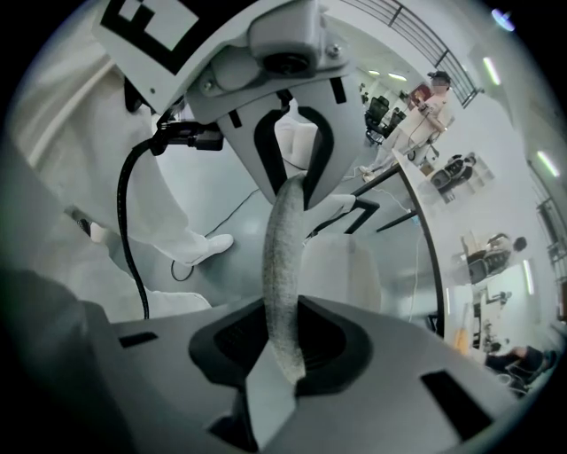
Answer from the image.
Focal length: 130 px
what depth is the spot at pixel x=275, y=244 at
[A] 4.0 inches [B] 11.9 inches [C] 6.9 inches
[A] 4.0 inches

I'd like the distance from the camera to the spot at pixel x=308, y=175.
[A] 8.5 inches [B] 4.0 inches
[B] 4.0 inches

Compare the depth of the spot at pixel x=202, y=258 and the spot at pixel x=292, y=155. Which is farther?
[A] the spot at pixel x=202, y=258 [B] the spot at pixel x=292, y=155
[B] the spot at pixel x=292, y=155

Which sits closer to the camera, the spot at pixel x=192, y=248 or the spot at pixel x=228, y=294, in this frame?
[A] the spot at pixel x=228, y=294 [B] the spot at pixel x=192, y=248
[B] the spot at pixel x=192, y=248

Quick sanity check: the spot at pixel x=395, y=270 more than 20 inches out from the camera?
[A] Yes [B] No
[A] Yes

Find the distance between the spot at pixel x=275, y=244 and the spot at pixel x=308, y=175.
[A] 4.0 inches [B] 11.4 inches [C] 6.8 inches [D] 2.4 inches
[D] 2.4 inches

What's the length of the vector from the spot at pixel x=202, y=258 to the spot at pixel x=192, y=248?
[A] 4.9 inches [B] 46.1 inches [C] 21.8 inches [D] 10.3 inches
[A] 4.9 inches

